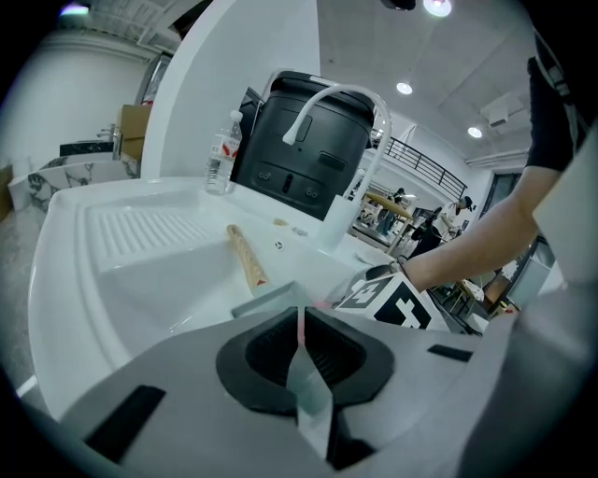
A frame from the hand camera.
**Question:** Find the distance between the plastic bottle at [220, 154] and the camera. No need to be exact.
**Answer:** About 29cm.

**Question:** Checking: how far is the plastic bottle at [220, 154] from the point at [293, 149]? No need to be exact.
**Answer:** About 35cm.

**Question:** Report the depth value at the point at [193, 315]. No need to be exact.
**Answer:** About 19cm.

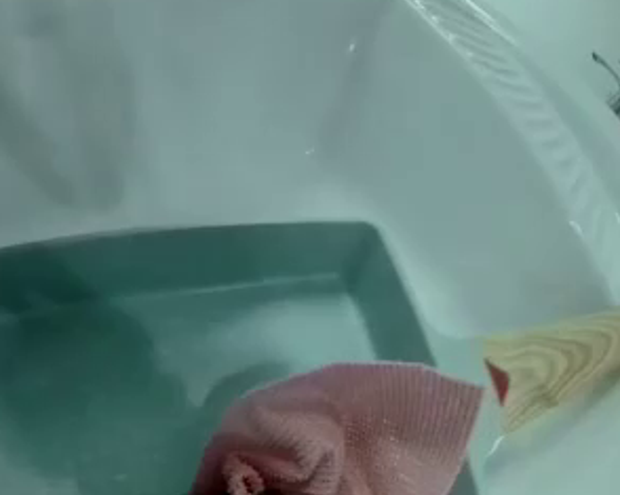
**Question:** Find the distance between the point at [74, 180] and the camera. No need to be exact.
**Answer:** About 13cm.

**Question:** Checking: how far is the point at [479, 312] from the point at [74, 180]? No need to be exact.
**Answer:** About 24cm.

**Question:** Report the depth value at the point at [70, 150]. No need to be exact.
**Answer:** About 13cm.

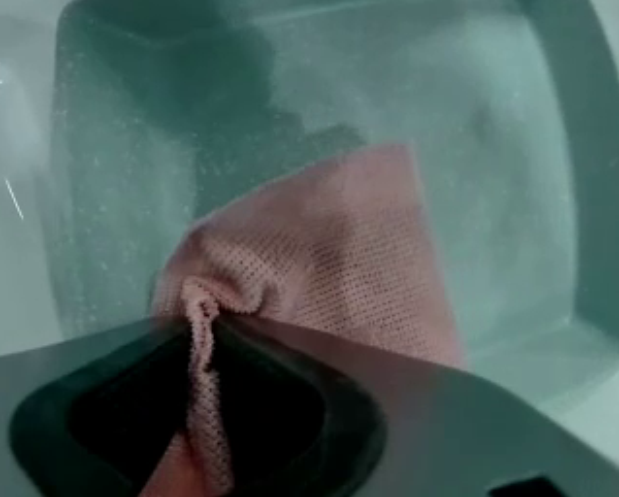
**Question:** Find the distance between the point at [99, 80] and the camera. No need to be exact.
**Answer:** About 8cm.

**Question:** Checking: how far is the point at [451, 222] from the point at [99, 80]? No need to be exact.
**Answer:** About 14cm.

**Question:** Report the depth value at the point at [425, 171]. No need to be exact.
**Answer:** About 11cm.

